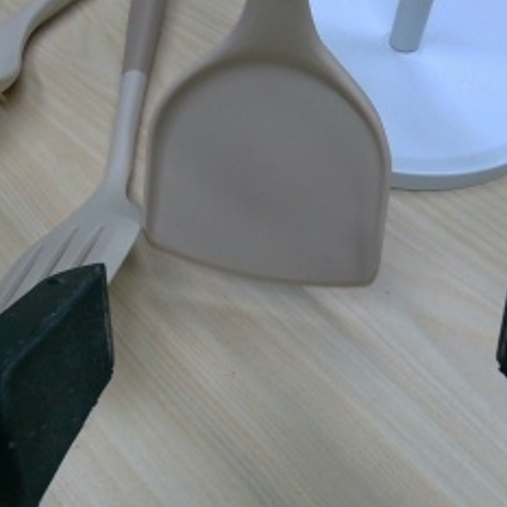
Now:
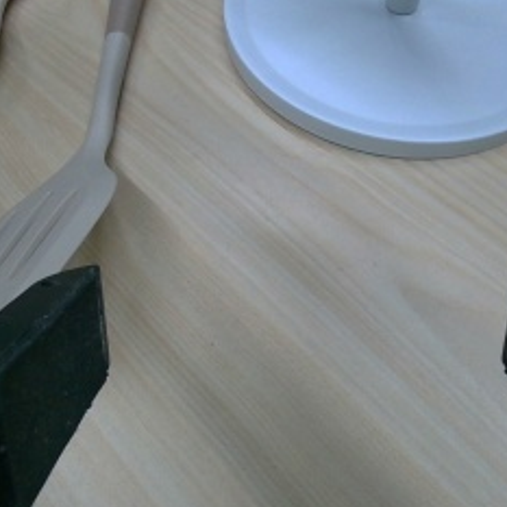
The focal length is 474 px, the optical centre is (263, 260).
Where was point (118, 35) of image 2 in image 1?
[135, 74]
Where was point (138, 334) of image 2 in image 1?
[161, 364]
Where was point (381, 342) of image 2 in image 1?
[396, 369]
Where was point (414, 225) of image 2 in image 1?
[423, 254]
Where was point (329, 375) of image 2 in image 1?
[348, 402]
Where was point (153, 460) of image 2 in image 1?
[180, 488]
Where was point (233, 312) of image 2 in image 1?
[253, 341]
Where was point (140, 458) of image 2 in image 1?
[167, 486]
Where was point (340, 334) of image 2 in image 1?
[357, 361]
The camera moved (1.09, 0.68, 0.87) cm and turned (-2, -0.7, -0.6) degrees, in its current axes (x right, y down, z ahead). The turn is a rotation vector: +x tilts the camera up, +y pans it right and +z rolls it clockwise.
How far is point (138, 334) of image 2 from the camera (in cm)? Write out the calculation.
In image 1: (161, 364)
Lens distortion: small
With the camera's turn undone = (161, 364) rotated by (2, 0.7, 0.6) degrees = (167, 346)
Shift in x = 167 − 138 = 29 px
Pixels from centre = 167 − 263 = -96 px
Depth = (focal length × move right − pixels from centre × move ahead) / shift = (474 × 1.09 − (-96) × 0.87) / 29 = (516.66 − (-83.52)) / 29 = 600.18 / 29 = 20.7 cm
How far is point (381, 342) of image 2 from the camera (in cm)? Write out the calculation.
In image 1: (396, 369)
Lens distortion: small
With the camera's turn undone = (396, 369) rotated by (2, 0.7, 0.6) degrees = (400, 353)
Shift in x = 400 − 381 = 19 px
Pixels from centre = 400 − 263 = 137 px
Depth = (focal length × move right − pixels from centre × move ahead) / shift = (474 × 1.09 − 137 × 0.87) / 19 = (516.66 − 119.19) / 19 = 397.47 / 19 = 20.9 cm
